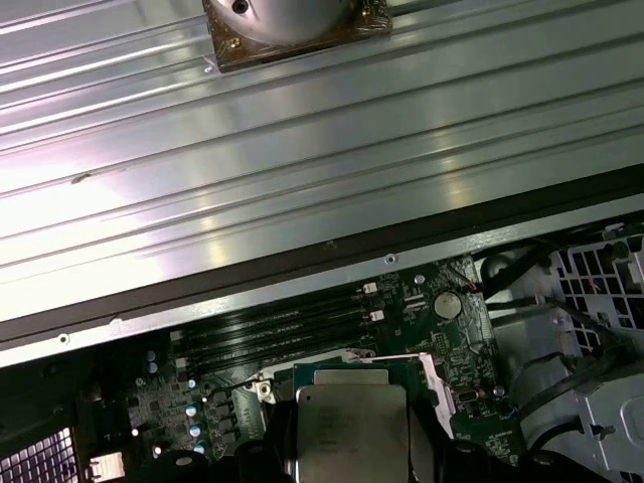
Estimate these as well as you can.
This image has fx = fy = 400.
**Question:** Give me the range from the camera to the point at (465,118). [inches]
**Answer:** 13.8 inches

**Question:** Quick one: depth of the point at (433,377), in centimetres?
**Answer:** 25.3 centimetres

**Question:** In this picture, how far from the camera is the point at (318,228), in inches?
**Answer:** 13.7 inches

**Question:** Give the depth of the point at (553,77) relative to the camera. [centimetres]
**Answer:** 35.0 centimetres

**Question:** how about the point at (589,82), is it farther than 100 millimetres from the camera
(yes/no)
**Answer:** yes

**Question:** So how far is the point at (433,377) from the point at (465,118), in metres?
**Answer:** 0.226 metres

